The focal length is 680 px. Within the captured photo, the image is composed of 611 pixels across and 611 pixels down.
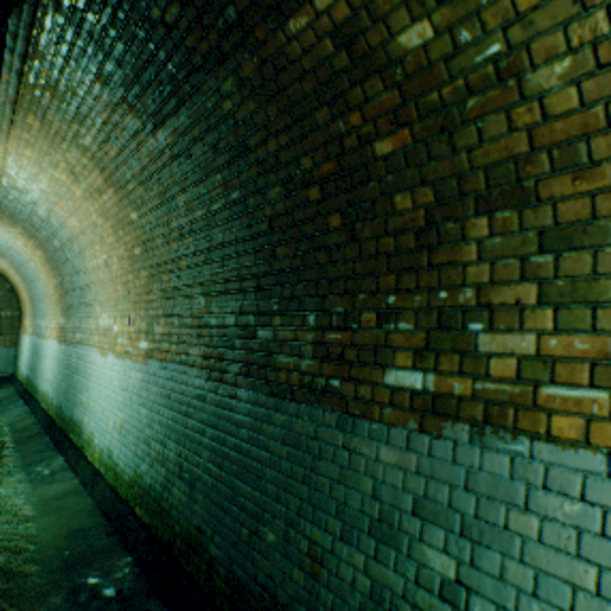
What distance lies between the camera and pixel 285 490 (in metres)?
4.26

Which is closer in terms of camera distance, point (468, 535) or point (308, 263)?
point (468, 535)

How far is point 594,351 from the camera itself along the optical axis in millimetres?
2483

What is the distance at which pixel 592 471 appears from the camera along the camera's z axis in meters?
2.44

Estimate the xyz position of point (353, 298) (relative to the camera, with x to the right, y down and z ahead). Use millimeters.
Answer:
(221, -37, 3802)

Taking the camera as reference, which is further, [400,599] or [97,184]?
[97,184]

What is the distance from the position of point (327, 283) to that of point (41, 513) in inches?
238

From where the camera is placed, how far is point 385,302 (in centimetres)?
354

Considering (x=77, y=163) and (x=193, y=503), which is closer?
(x=193, y=503)

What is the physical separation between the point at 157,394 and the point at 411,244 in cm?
438

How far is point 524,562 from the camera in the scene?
262 cm

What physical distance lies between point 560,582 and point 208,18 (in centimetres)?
334

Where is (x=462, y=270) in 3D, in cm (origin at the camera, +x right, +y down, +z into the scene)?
(62, -14, 306)

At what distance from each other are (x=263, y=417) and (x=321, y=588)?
125 centimetres

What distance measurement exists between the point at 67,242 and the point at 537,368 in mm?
10069

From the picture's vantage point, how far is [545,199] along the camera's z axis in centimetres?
267

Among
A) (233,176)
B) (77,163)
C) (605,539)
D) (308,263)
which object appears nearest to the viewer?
(605,539)

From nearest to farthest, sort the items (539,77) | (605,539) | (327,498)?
(605,539) < (539,77) < (327,498)

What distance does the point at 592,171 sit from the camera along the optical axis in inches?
98.3

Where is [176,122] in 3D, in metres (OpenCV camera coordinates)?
(-1.03, -1.42, 5.25)

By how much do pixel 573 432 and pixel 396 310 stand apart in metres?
1.12

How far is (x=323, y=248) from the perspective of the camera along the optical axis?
4079 millimetres

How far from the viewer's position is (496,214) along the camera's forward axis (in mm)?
2881
